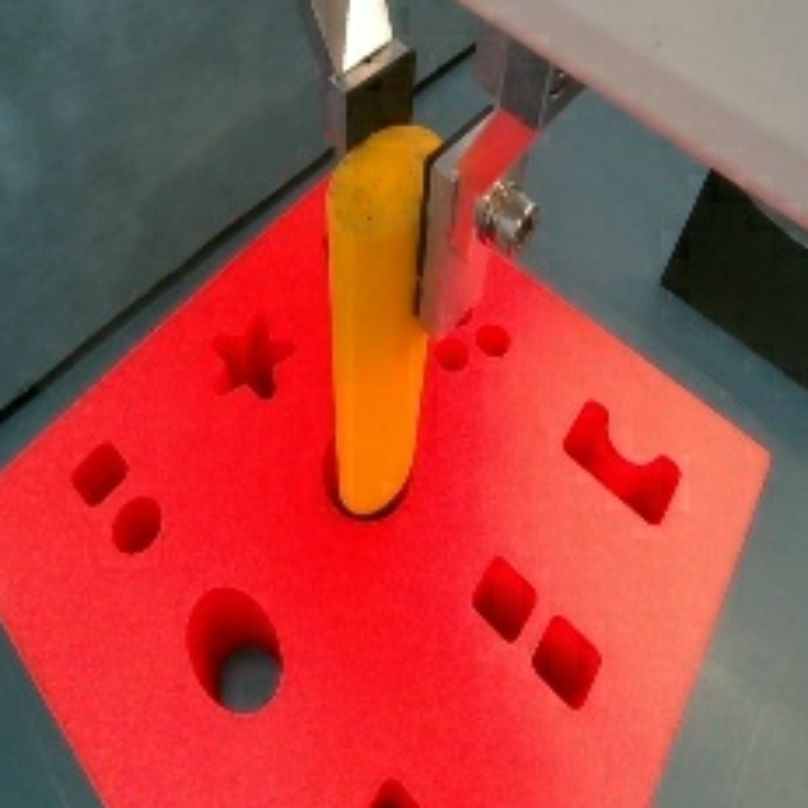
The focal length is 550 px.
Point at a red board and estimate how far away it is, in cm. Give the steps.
Pixel: (526, 634)
Opposite edges: (45, 430), (686, 694)
Size in pixels = √((686 - 45)² + (694 - 430)²) = 693 px
Physical size ≈ 24.7 cm
Distance from the camera = focal length · physical size / size in pixels = 550 · 24.7 / 693 = 19.6 cm
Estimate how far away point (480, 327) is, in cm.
25.0
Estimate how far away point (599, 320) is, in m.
0.32
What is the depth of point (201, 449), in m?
0.22
